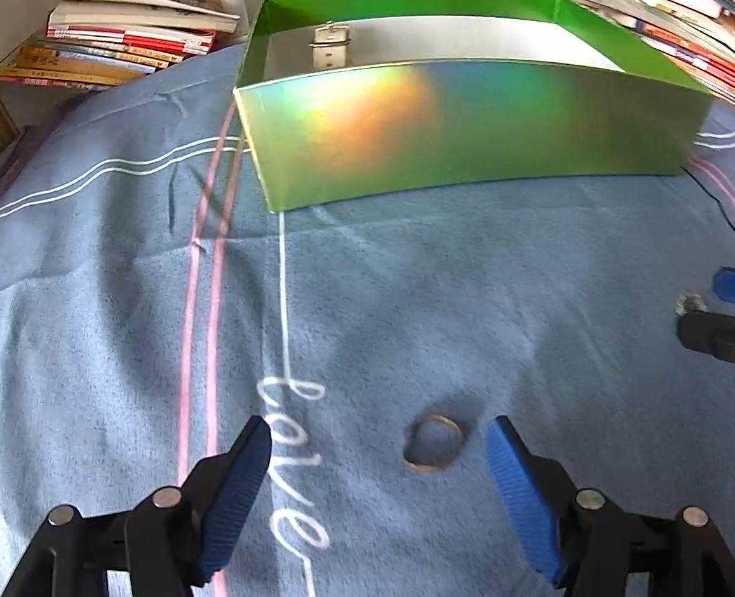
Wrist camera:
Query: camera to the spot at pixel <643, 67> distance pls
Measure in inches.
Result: 7.8 inches.
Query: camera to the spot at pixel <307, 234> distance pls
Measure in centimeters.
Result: Maybe 18.5 centimeters.
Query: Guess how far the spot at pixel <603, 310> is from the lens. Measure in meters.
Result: Roughly 0.152 meters.
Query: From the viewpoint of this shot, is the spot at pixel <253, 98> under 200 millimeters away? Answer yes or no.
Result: Yes.
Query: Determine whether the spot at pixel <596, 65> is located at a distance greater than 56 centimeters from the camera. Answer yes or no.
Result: No.
